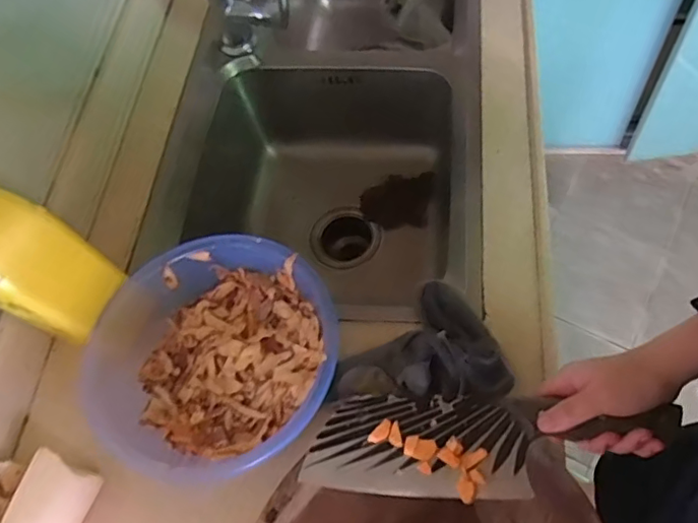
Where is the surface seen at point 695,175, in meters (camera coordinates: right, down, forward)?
(0.990, -0.247, 1.516)

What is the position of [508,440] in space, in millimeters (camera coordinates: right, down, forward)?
(126, 140, 440)

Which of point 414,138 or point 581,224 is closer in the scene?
point 414,138

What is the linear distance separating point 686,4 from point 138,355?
1298 millimetres

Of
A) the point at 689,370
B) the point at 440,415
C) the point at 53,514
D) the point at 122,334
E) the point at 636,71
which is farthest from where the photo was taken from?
the point at 636,71

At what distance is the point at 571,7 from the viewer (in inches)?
48.67

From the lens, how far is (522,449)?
43.7cm

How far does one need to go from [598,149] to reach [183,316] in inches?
53.13

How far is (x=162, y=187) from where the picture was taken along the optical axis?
73.7 cm

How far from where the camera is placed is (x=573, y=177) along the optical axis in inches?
62.44

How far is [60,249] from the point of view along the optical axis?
0.514m

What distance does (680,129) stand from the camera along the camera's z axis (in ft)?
4.646

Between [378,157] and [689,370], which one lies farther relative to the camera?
[378,157]

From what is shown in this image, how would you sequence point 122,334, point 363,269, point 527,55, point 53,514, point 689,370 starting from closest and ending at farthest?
1. point 689,370
2. point 53,514
3. point 122,334
4. point 527,55
5. point 363,269

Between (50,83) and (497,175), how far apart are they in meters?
0.521

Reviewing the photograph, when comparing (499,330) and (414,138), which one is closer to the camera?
(499,330)

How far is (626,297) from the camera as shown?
1415mm

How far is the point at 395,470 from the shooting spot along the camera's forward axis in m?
0.446

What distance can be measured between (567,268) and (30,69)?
125.3cm

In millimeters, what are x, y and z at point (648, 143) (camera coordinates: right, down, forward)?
(822, -323, 1469)

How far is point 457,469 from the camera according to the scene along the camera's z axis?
436 mm

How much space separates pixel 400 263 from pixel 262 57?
371 mm

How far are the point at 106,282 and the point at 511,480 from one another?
0.399 m
